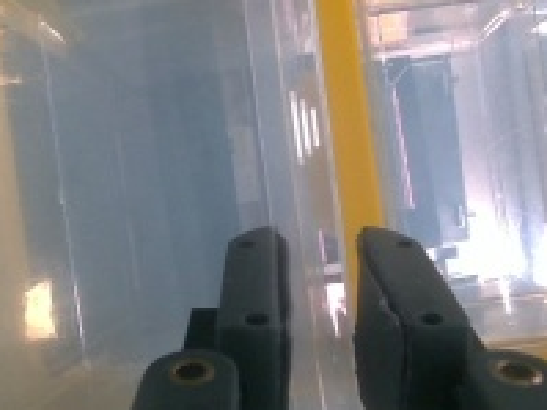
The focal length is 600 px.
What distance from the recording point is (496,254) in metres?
0.192

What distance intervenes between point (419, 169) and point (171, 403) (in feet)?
0.476

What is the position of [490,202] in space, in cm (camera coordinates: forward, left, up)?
(19.2, -7.0, 0.1)

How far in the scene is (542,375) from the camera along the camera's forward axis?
71mm

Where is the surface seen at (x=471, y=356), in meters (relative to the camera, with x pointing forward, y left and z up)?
(0.073, -0.025, -0.019)

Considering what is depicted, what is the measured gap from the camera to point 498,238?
0.629 feet

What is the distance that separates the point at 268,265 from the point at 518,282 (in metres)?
0.128

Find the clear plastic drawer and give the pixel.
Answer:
[100, 188]

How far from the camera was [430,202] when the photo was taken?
0.194 m

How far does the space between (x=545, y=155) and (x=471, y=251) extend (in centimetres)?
3.8

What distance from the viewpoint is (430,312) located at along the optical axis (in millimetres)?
77

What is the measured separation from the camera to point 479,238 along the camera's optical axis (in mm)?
192

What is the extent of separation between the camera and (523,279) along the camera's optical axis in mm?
190

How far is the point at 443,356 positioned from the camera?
0.074m
